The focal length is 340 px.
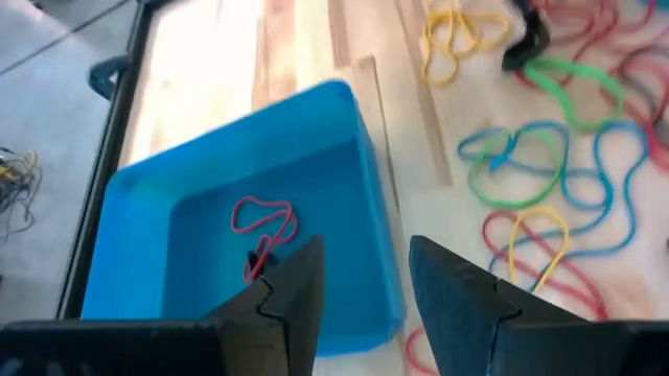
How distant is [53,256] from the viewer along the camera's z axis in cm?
193.9

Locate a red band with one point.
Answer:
(263, 218)

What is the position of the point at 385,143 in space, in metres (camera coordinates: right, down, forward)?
(0.041, -0.041, 0.291)

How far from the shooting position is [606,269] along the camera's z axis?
0.20 m

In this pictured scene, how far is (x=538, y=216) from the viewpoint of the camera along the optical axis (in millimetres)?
222

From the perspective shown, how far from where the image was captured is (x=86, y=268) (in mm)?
378

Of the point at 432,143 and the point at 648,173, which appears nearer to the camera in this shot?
the point at 648,173

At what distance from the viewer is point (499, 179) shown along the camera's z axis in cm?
24.2

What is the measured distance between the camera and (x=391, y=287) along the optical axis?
0.19 m

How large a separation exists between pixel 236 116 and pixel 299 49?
0.10 meters

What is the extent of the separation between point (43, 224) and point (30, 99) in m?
1.49

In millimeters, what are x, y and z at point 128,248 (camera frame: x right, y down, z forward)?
(-196, 53, 315)

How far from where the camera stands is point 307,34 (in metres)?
0.39

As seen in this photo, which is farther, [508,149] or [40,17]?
[40,17]

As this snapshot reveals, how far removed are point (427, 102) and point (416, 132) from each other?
0.095 feet

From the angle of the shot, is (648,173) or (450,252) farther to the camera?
(648,173)

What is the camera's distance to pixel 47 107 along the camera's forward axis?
2.71m

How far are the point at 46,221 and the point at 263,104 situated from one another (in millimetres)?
2478
